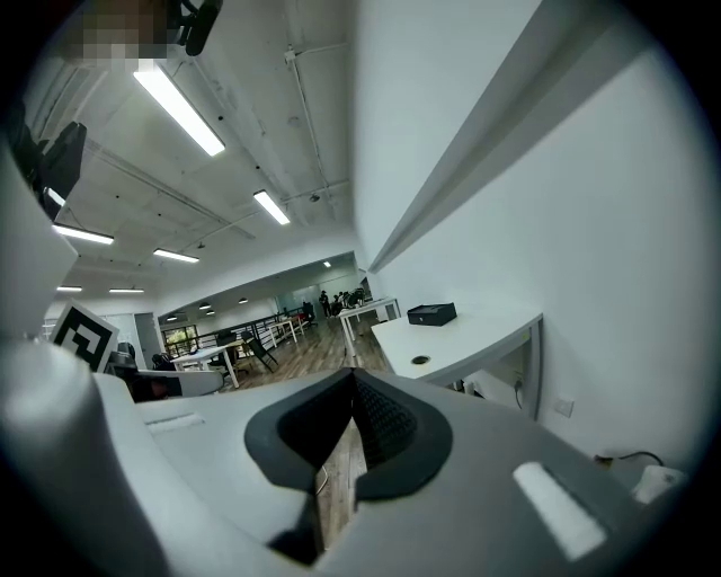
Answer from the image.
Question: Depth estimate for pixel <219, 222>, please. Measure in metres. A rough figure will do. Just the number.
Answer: 3.5

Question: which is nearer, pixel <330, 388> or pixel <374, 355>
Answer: pixel <330, 388>

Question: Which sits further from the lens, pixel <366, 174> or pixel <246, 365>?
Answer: pixel <246, 365>

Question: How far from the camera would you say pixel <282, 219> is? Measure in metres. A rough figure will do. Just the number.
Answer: 3.4

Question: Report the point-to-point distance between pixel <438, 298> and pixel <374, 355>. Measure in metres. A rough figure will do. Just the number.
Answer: 1.7

